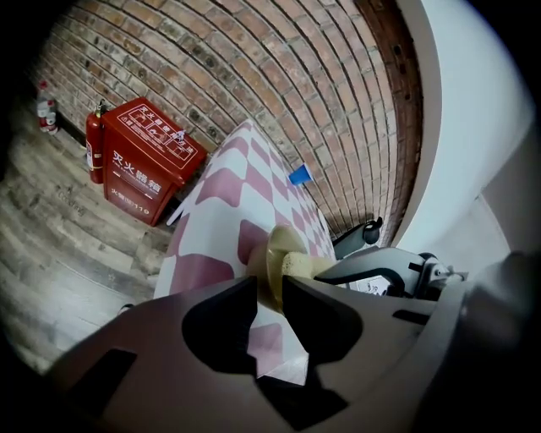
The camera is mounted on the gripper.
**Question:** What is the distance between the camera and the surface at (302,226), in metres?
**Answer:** 0.401 m.

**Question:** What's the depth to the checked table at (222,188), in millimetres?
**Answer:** 170 mm.

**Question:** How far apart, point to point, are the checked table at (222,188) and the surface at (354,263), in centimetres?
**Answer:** 18.4 cm.

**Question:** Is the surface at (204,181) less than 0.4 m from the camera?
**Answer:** Yep.

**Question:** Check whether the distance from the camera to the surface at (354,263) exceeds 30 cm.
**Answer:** Nope.

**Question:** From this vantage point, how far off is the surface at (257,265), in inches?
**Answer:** 4.8 in.

